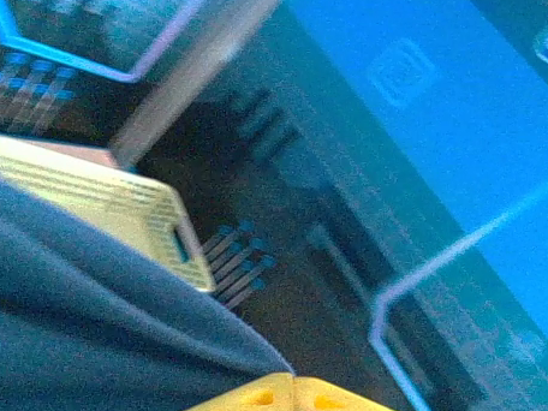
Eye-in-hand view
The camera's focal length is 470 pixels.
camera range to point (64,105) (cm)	75.3
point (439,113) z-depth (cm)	64.1
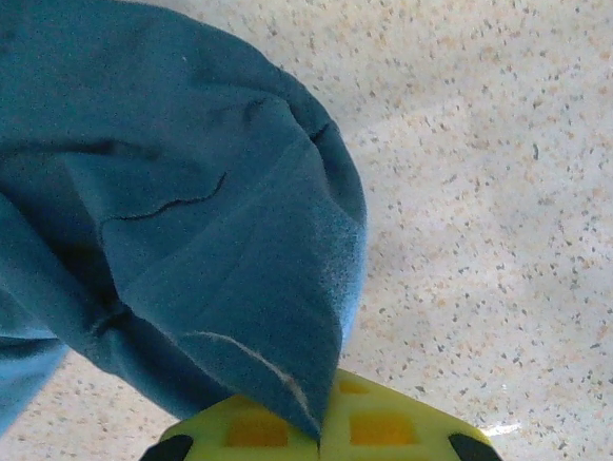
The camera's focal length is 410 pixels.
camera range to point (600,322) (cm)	19.4
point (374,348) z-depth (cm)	21.1
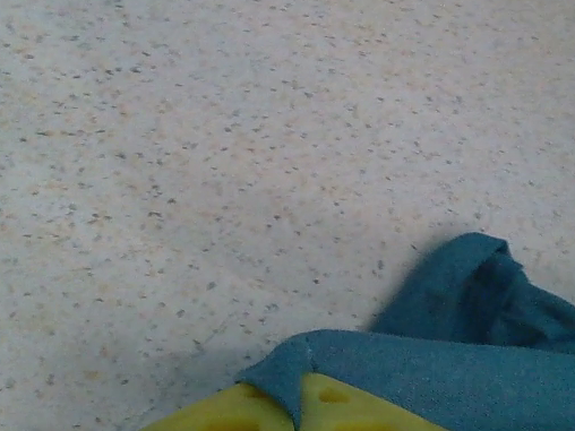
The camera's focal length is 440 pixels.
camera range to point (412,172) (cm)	27.1
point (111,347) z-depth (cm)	18.0
